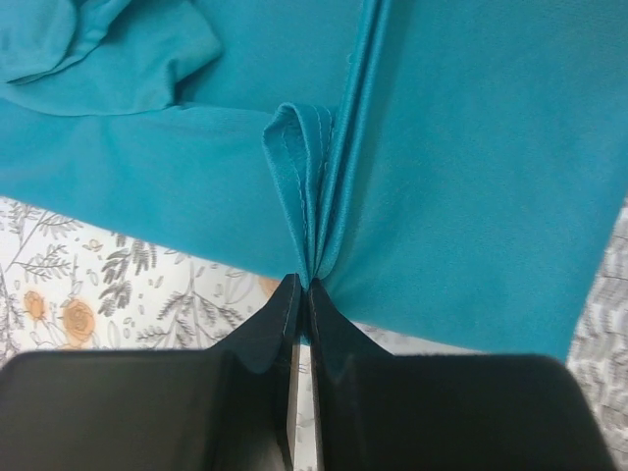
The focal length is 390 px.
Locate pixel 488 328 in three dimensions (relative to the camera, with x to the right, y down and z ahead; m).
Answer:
(0.082, 0.040, 0.173)

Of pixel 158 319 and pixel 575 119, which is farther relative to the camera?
pixel 158 319

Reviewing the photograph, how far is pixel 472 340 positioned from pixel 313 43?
0.161 meters

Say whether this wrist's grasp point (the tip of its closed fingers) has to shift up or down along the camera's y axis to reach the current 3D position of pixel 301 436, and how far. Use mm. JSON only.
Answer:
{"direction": "down", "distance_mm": 42}

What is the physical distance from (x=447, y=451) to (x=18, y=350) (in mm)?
346

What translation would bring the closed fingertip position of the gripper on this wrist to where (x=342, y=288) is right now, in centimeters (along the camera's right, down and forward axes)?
(1.8, 0.5, 2.6)

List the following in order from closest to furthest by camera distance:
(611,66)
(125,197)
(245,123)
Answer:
(611,66)
(245,123)
(125,197)

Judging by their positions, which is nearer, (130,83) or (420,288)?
(420,288)

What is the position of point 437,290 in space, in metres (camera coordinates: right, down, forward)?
(0.059, 0.024, 0.174)

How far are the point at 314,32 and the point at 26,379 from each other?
0.195m

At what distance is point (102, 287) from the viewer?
25.3cm

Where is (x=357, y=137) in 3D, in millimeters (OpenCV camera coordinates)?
(22, -44, 167)

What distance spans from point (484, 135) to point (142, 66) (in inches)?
7.02

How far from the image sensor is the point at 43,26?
8.56 inches

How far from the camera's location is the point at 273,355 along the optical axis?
0.243ft

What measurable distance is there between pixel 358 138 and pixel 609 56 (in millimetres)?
101

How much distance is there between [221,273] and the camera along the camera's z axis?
227mm

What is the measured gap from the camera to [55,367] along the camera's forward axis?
33mm

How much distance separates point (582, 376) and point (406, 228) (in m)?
0.111

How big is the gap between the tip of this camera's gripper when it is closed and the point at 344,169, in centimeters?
5.4

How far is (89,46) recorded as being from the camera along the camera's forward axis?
21.6 centimetres

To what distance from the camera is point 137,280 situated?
0.244 m

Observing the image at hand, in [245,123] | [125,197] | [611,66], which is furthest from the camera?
[125,197]

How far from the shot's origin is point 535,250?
166 mm

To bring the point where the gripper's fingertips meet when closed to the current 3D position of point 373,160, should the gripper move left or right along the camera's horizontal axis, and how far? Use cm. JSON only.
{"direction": "right", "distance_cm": 3.1}

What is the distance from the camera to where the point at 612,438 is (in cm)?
18.0
